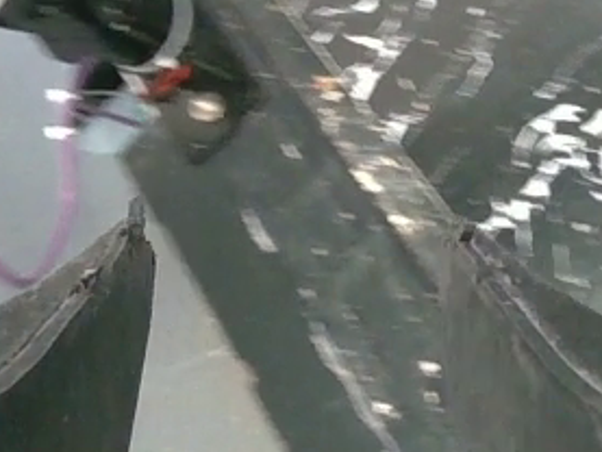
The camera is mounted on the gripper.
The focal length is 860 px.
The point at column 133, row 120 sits 580 mm from the camera.
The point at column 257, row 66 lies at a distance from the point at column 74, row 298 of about 438 mm.
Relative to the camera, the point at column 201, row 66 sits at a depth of 536 mm.
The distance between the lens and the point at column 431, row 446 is 433 mm.
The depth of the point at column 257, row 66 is 530 mm.
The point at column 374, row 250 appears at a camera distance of 467 mm.
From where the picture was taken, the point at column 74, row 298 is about 106 mm away.
